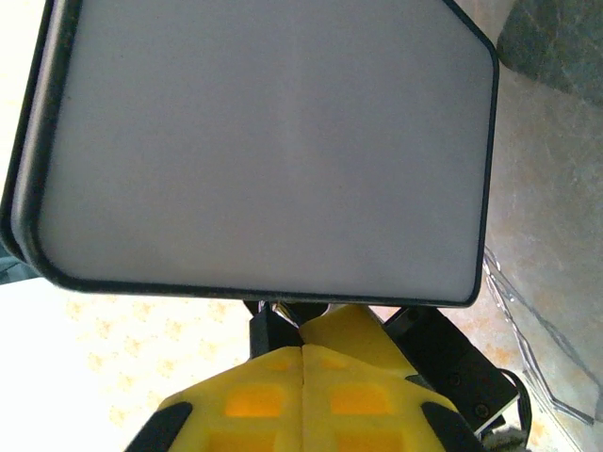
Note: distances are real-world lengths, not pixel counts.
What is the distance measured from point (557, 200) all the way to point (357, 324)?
0.131 metres

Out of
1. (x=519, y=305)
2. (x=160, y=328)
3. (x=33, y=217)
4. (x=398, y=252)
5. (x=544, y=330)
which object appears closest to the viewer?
(x=33, y=217)

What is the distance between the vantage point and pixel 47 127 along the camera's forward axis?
6.8 centimetres

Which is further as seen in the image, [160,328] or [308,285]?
[160,328]

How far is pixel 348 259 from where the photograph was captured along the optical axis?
0.365ft

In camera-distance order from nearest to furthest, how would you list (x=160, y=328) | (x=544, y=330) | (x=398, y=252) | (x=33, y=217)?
(x=33, y=217)
(x=398, y=252)
(x=544, y=330)
(x=160, y=328)

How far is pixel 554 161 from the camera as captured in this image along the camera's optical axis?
0.170 meters

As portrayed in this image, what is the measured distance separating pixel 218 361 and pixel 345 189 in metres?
0.804

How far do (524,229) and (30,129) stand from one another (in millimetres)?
285

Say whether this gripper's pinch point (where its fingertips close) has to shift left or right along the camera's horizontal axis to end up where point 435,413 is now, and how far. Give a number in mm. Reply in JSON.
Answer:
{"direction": "right", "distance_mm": 21}

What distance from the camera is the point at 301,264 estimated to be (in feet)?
0.333

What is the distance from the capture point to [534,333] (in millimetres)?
395

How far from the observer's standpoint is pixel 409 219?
4.98 inches

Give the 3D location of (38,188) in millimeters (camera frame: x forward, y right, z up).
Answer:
(68, -50, 6)

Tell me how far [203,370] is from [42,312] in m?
0.455

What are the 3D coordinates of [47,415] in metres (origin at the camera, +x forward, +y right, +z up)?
(0.935, -0.660, -0.494)

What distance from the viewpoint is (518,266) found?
32.9 centimetres

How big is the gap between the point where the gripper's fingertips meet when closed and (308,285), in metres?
0.020

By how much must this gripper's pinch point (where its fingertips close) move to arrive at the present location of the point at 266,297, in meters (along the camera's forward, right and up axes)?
(0.002, -0.011, 0.016)

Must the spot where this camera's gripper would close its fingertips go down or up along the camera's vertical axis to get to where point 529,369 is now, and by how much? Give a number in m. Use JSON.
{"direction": "down", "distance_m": 0.187}

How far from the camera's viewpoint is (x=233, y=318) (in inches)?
31.79

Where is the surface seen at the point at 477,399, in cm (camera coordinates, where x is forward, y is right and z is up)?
(15.0, 7.1, -7.3)

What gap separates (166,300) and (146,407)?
260mm

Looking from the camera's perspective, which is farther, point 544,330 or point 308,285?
point 544,330

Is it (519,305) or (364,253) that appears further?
(519,305)

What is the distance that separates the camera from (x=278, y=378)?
7.2 cm
